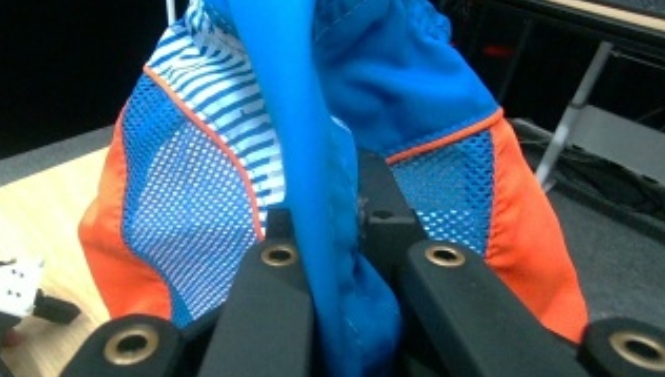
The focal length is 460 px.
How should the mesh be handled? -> Gently, without snagging or tearing it.
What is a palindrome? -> A palindrome is a word or phrase that reads the same forwards and backwards.
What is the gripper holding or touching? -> A fold of blue fabric.
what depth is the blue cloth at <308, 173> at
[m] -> 0.07
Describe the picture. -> Black gripper fingers are at a blue and orange fabric item with mesh panels and a striped section, with a light wood surface on the left and a dark floor behind.
